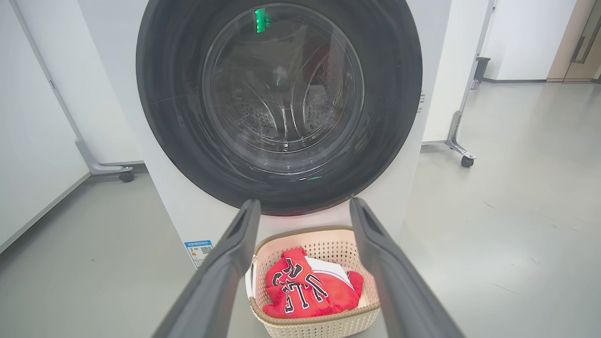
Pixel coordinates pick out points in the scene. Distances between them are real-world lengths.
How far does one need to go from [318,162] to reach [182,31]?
1.040 feet

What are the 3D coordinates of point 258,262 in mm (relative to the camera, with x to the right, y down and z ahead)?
(-91, 208, 500)

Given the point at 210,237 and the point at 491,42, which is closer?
the point at 210,237

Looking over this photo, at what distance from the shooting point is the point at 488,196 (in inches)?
33.30

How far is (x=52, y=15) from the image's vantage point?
0.69 m

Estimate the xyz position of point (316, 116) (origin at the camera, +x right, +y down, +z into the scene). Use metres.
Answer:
(0.031, -0.096, 0.459)

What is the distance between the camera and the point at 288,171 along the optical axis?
1.566ft

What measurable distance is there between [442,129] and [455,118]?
0.07 metres

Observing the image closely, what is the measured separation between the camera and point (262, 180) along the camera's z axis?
0.46 meters

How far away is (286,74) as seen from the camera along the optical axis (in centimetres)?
41.8

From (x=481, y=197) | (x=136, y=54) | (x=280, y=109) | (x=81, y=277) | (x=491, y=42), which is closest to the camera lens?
(x=136, y=54)

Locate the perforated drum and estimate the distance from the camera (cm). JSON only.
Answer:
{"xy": [253, 112], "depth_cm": 44.8}

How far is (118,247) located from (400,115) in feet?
2.83

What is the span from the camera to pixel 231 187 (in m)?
0.45

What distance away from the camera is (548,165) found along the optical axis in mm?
1023

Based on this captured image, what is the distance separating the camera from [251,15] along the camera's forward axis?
13.77 inches

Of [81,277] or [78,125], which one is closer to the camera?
[81,277]

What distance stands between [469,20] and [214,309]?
118.5cm
